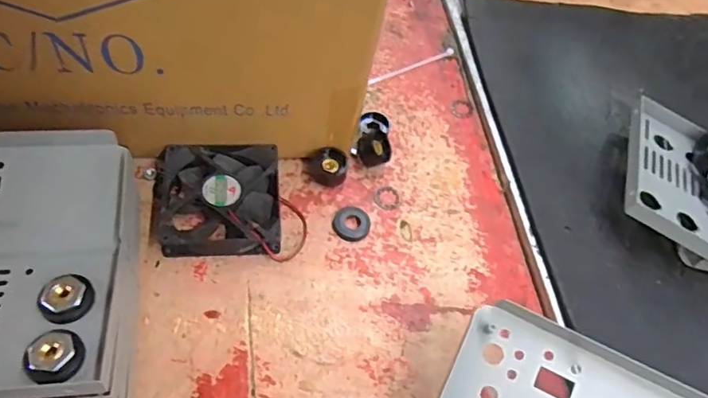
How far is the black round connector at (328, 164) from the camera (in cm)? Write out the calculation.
Endpoints: (304, 166), (348, 166)
Real size ≈ 3.8 cm
Apparent size = 348 - 304 = 44 px
Focal length ≈ 550 px
Depth = focal length * real size / apparent size = 550 * 3.8 / 44 = 47.5 cm
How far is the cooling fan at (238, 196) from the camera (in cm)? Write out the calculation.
Endpoints: (150, 222), (306, 222)
Real size ≈ 12.6 cm
Apparent size = 306 - 150 = 156 px
Depth = focal length * real size / apparent size = 550 * 12.6 / 156 = 44.4 cm
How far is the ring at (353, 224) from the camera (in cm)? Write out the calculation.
Endpoints: (331, 224), (370, 224)
Real size ≈ 3.2 cm
Apparent size = 370 - 331 = 39 px
Depth = focal length * real size / apparent size = 550 * 3.2 / 39 = 45.1 cm
